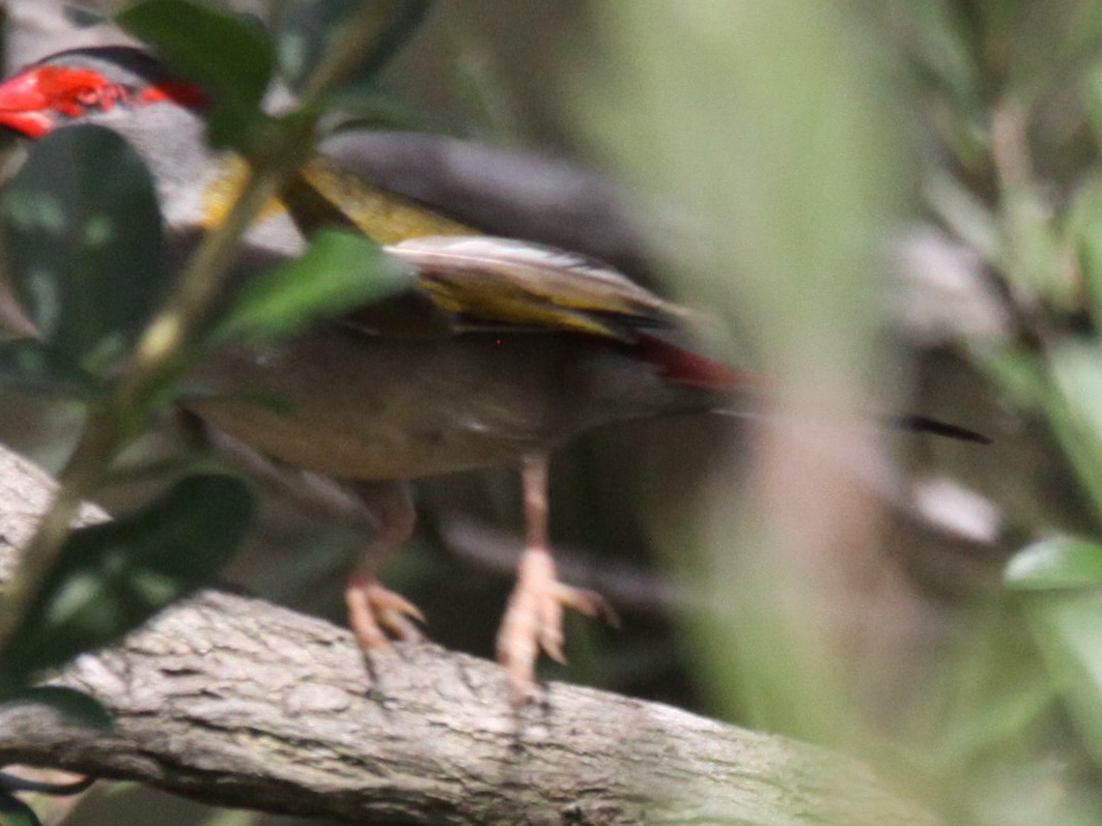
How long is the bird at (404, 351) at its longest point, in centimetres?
Around 10.7 centimetres long.

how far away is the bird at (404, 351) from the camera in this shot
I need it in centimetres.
I'd estimate 24.0 centimetres.

